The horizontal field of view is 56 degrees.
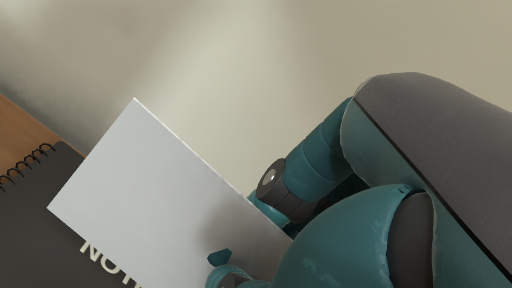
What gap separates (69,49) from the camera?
306mm

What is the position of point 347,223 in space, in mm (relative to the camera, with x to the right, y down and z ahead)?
(16, 14, 87)

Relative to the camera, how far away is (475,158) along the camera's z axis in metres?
0.08

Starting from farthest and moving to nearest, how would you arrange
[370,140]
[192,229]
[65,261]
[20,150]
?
[20,150] → [65,261] → [192,229] → [370,140]

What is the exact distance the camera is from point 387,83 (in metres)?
0.12

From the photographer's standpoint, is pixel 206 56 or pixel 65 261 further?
pixel 206 56

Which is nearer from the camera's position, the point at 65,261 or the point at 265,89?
the point at 65,261

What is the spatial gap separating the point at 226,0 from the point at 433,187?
0.750ft

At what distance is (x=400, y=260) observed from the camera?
0.261ft

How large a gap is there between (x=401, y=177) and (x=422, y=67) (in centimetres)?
22.0

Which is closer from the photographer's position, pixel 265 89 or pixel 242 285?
pixel 242 285

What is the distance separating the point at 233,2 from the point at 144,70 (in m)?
0.07

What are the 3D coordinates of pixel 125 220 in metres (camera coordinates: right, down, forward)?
(-0.048, 0.028, 0.179)

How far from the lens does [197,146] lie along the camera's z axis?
328 millimetres

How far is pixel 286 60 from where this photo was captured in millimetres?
297

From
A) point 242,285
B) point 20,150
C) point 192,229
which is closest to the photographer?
point 242,285

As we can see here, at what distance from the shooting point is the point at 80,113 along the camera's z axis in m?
0.33

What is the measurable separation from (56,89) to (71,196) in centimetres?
15.9

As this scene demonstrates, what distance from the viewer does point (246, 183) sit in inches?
13.31

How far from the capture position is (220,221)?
162 mm

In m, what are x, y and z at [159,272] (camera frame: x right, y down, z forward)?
(-0.038, 0.050, 0.190)

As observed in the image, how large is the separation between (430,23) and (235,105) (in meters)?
0.13
